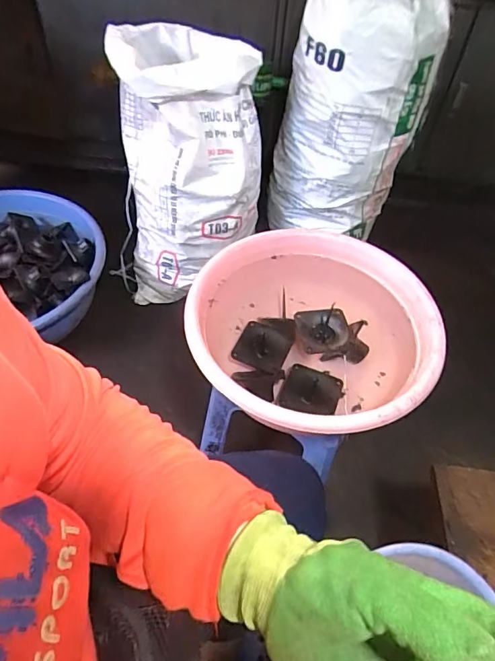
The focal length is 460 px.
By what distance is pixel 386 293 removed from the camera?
86.9 centimetres

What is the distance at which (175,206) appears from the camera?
1317mm

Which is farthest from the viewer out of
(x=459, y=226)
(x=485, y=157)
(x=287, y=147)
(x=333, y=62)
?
(x=459, y=226)

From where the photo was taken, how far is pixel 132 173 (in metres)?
1.310

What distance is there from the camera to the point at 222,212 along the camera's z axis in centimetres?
133.1

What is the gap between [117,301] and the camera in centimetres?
155.4

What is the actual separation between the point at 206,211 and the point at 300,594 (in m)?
1.192

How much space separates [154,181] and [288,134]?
44.3cm

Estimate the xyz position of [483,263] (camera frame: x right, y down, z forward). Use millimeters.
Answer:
(1035, -294, 2000)

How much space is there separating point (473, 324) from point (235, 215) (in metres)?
1.304

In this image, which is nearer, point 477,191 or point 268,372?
point 268,372

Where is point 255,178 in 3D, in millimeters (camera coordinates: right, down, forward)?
(25, -453, 1360)

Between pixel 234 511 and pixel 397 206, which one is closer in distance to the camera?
pixel 234 511

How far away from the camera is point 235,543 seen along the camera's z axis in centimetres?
26.1

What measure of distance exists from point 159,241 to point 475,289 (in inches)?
56.61

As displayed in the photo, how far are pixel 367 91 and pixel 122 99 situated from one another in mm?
674

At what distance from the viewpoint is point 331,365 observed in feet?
2.758

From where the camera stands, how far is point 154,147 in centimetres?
125.1

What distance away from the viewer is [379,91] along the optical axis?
47.29 inches

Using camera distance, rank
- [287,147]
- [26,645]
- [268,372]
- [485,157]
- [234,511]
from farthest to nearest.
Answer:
[485,157]
[287,147]
[268,372]
[234,511]
[26,645]

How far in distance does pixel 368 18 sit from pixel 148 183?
2.294 feet

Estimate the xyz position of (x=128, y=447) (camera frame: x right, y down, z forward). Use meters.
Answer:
(-0.081, 0.080, 0.311)

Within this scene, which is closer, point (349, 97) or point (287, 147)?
point (349, 97)
